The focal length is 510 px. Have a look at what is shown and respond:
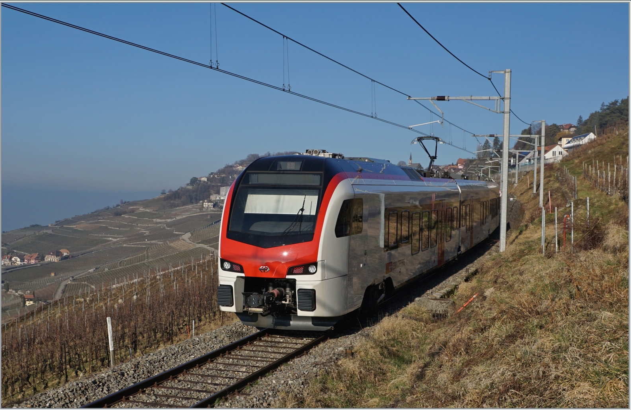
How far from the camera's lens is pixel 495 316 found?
28.9 ft

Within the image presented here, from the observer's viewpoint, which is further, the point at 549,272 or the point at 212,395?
the point at 549,272

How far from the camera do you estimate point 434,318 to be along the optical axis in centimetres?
1179

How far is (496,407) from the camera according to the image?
18.4 feet

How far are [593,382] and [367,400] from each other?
313cm

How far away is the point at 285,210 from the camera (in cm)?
1008

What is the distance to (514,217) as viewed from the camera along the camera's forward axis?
3564 cm

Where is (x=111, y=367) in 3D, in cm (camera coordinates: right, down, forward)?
(-388, 309, 977)

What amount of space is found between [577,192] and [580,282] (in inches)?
1045

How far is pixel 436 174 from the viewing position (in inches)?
736

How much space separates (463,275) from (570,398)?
1289cm

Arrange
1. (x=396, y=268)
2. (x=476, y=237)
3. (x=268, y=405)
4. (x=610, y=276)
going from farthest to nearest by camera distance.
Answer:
1. (x=476, y=237)
2. (x=396, y=268)
3. (x=610, y=276)
4. (x=268, y=405)

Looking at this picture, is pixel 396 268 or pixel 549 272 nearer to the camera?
pixel 549 272

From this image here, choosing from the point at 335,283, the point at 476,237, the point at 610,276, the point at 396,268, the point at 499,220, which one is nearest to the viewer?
the point at 610,276

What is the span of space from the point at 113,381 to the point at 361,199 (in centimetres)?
574

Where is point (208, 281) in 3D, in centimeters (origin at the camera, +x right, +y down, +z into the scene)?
(-750, 537, 3580)

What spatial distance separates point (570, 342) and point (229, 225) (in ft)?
20.9

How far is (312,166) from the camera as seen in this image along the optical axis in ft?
33.9

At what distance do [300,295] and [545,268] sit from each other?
231 inches

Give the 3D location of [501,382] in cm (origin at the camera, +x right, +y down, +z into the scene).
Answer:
(214, 205, 591)

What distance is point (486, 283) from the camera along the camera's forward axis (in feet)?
45.9

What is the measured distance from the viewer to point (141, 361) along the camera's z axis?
29.9ft

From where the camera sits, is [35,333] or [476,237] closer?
[476,237]
